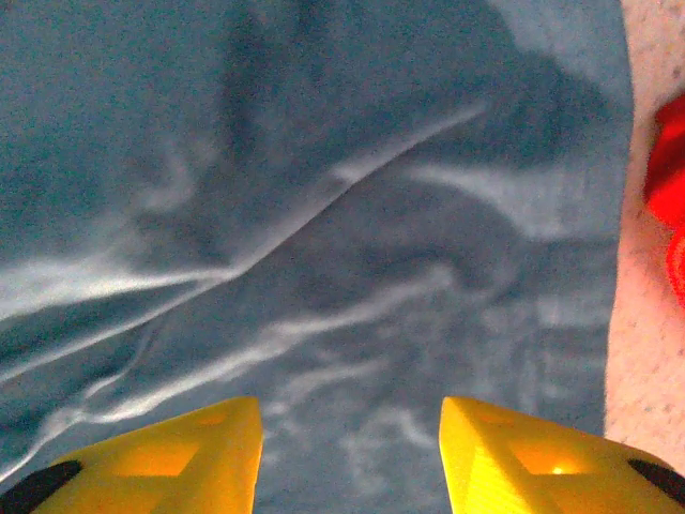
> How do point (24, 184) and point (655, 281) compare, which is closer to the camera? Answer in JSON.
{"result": "point (655, 281)"}
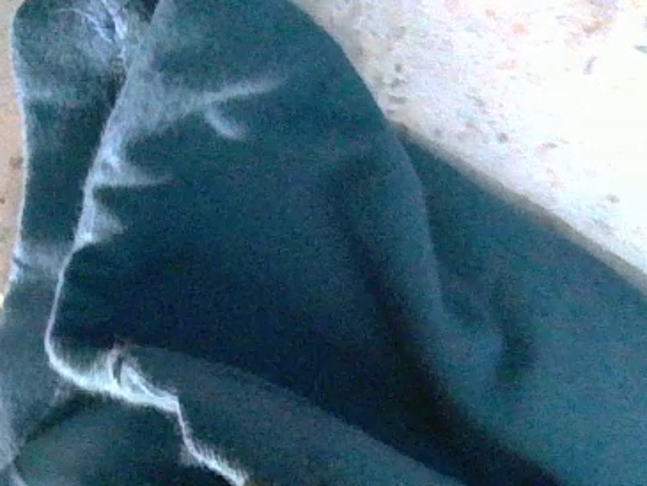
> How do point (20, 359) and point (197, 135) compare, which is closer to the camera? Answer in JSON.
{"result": "point (197, 135)"}
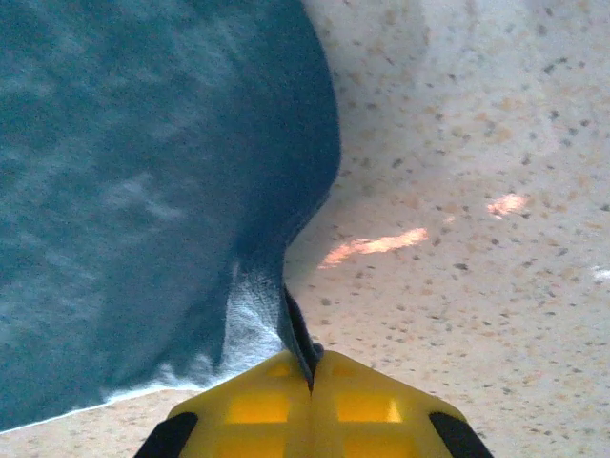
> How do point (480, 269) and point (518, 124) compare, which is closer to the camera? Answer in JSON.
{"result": "point (518, 124)"}
